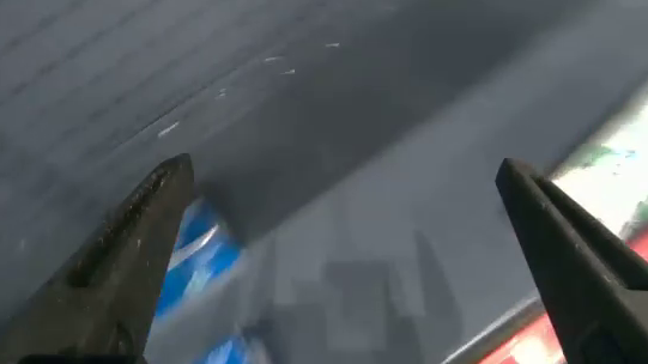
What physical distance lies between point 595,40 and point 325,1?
9.06 inches

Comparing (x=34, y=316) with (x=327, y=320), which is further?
(x=327, y=320)

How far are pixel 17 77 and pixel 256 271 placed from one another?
226 millimetres

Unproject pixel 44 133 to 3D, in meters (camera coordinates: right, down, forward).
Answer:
(-0.226, -0.039, 0.308)

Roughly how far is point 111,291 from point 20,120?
0.298m

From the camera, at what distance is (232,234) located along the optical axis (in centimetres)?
32.7

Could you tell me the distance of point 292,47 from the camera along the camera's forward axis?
380 millimetres

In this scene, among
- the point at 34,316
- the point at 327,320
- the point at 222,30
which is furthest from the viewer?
the point at 222,30

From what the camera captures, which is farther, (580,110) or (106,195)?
(106,195)

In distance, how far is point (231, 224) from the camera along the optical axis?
13.05 inches

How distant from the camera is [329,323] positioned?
0.263 m

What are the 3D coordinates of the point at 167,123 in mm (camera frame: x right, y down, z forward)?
(-146, -54, 361)

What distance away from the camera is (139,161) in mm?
368

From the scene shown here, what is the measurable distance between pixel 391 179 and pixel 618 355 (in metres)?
0.240

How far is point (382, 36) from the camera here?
0.395 metres

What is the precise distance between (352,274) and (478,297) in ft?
0.273

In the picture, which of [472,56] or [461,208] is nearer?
[461,208]

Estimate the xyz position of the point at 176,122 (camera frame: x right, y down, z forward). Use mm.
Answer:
(-139, -56, 365)

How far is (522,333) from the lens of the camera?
23.3cm

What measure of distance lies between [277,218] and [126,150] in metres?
0.159

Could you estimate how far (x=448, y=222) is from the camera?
0.279 m

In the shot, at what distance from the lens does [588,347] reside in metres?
0.082

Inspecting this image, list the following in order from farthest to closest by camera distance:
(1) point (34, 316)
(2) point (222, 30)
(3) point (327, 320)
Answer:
(2) point (222, 30) → (3) point (327, 320) → (1) point (34, 316)
